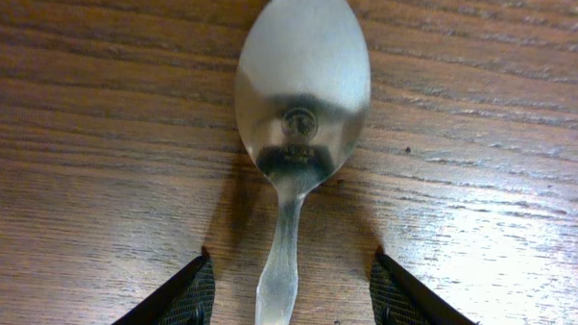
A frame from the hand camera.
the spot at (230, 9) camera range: 2.7 inches
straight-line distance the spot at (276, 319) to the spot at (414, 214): 2.0 inches
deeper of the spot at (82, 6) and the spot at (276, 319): The spot at (276, 319)
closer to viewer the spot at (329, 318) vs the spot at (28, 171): The spot at (28, 171)
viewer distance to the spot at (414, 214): 3.5 inches
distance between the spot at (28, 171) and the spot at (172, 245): 1.7 inches
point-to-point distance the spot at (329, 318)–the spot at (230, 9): 3.9 inches
